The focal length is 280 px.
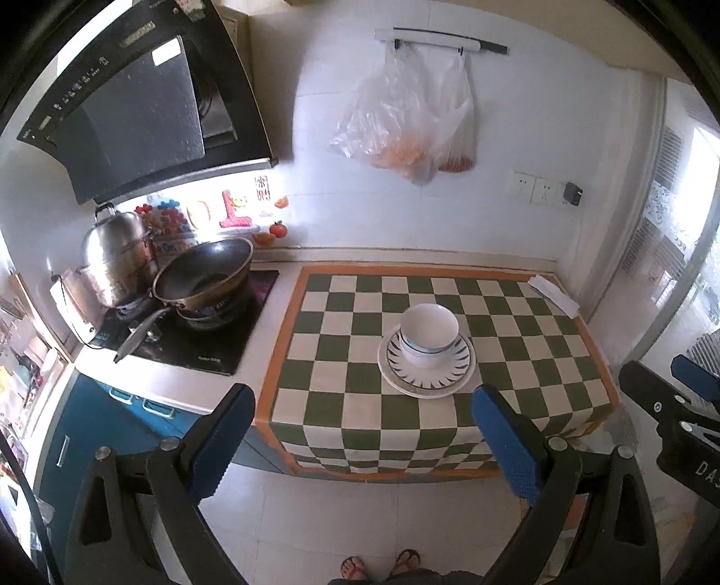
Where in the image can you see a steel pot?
(119, 257)

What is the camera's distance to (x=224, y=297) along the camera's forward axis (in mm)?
651

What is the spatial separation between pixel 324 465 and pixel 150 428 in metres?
0.67

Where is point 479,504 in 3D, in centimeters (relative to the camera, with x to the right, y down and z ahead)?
(53.5, 90.3, 92.2)

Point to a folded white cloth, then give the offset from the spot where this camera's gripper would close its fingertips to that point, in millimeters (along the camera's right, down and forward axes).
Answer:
[554,295], offset (632, -66, 615)

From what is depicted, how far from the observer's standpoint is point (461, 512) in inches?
35.57

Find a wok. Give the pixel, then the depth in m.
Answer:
[203,275], 0.758 m

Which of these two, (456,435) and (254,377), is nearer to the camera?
(456,435)

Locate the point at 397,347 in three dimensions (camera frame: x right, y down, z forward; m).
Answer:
(0.077, 0.093, 0.592)

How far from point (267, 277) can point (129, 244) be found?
1.602 ft

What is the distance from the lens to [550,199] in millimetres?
688

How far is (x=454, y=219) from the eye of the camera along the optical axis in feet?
2.60

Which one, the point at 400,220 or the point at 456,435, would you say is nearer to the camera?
the point at 456,435

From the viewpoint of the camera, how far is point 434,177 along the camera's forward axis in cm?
70.4

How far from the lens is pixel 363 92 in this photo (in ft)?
1.57

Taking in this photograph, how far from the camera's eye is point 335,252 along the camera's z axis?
89.9 centimetres

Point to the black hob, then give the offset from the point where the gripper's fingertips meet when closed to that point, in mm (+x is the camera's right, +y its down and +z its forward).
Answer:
(180, 342), offset (-507, 71, 515)

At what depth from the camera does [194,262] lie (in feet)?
2.46

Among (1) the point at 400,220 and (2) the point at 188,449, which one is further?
(1) the point at 400,220

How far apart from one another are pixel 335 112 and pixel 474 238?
0.58 metres

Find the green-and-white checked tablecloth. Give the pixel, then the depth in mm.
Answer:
(342, 360), 616 mm

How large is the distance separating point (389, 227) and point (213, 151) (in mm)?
573
